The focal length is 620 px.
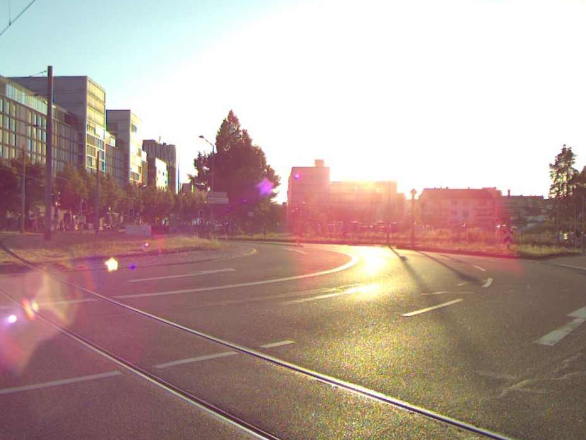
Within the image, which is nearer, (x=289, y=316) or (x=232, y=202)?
(x=289, y=316)

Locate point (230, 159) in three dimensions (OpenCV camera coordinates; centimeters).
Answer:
(-760, -700, 7353)

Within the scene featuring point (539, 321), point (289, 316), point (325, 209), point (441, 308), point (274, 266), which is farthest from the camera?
point (325, 209)

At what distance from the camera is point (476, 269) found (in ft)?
57.0

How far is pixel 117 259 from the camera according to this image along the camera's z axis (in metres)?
15.9

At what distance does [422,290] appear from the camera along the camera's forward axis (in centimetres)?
1182

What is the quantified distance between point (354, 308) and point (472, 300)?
8.04 feet

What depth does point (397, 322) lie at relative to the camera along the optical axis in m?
8.43

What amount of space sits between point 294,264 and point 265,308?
7831 millimetres

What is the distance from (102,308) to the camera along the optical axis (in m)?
8.14

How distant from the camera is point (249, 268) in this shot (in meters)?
14.7

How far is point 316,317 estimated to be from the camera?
27.2ft

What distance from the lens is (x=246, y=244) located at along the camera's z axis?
25.5m

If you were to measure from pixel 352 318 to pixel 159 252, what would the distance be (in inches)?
429

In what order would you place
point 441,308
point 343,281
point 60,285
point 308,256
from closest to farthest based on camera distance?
1. point 441,308
2. point 60,285
3. point 343,281
4. point 308,256

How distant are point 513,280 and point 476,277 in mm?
777

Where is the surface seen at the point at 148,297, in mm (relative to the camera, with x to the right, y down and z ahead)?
(-2273, 1161, 9493)

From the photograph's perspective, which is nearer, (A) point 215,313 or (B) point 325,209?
(A) point 215,313

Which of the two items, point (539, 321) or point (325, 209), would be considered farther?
point (325, 209)

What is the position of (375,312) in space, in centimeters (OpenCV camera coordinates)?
(114, 127, 910)

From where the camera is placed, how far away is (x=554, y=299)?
37.4 ft

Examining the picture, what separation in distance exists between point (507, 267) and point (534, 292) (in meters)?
6.32

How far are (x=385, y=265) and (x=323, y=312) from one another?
8.95 m
